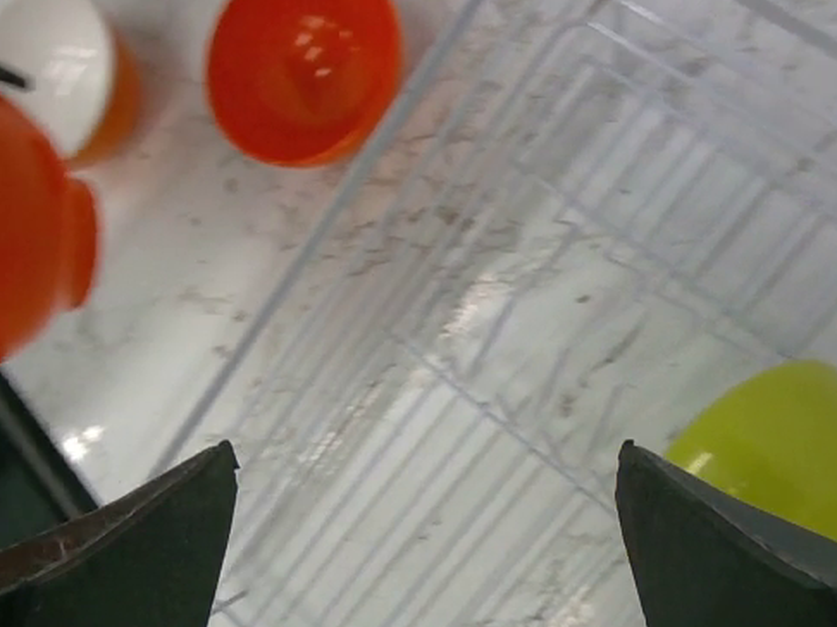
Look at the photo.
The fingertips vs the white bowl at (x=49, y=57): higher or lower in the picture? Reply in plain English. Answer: In the picture, the fingertips appear lower than the white bowl at (x=49, y=57).
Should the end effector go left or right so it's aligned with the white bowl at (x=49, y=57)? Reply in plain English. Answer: The white bowl at (x=49, y=57) is positioned to the gripper's left.
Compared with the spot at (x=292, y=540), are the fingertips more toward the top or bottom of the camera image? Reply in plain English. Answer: The fingertips are nearer the top of the camera image than the spot at (x=292, y=540).
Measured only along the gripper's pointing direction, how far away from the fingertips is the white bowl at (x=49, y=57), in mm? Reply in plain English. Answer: Along where the gripper points, the separation between its tips and the white bowl at (x=49, y=57) is 360 millimetres.
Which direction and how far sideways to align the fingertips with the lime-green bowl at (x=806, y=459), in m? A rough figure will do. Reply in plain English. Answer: Relative to the jaws, the side-to-side position of the lime-green bowl at (x=806, y=459) is 0.13 metres right.
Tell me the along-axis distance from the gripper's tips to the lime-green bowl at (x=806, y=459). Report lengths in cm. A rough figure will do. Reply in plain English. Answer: Moving straight along its axis, the tool tip reaches the level of the lime-green bowl at (x=806, y=459) after 4 centimetres.
